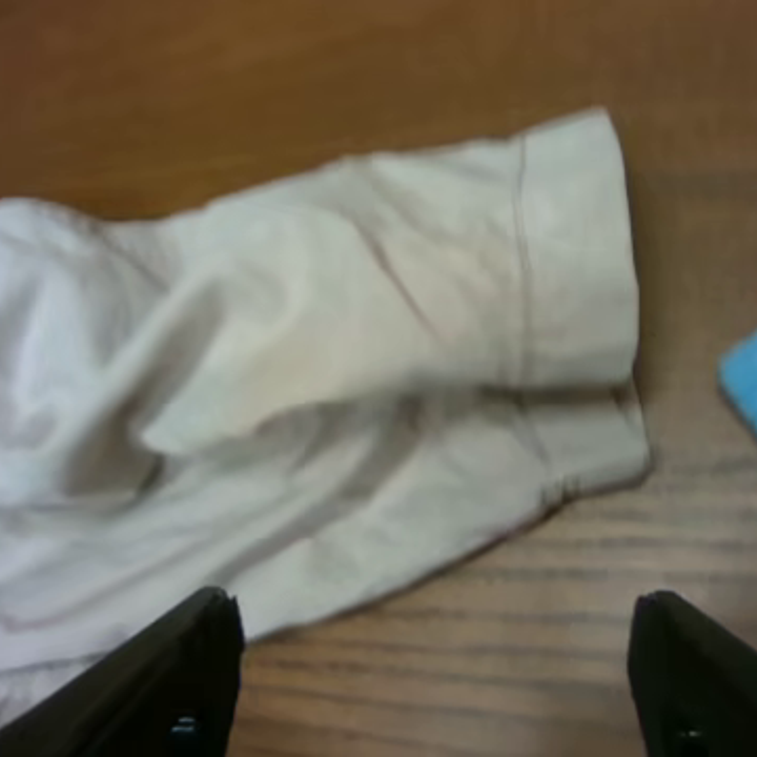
Q: Does the cloth at [259, 396] lie on the left-hand or right-hand side of the gripper?
A: left
Q: How far is it, along the gripper's heading, from the fingertips to the cloth at [259, 396] (millimeters)?
A: 111
